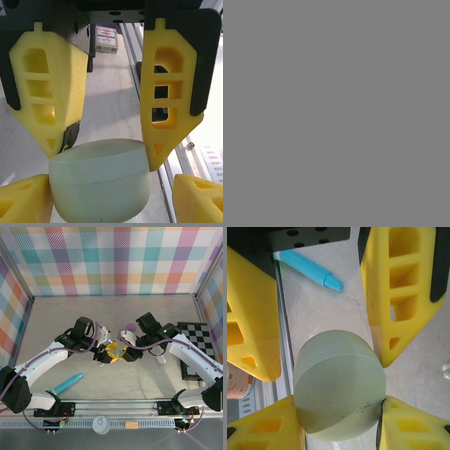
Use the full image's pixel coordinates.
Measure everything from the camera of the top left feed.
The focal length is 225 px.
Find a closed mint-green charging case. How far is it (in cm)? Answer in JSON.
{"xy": [100, 188], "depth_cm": 7.6}
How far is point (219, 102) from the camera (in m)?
0.523
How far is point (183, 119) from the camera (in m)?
0.090
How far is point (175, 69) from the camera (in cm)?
8.7
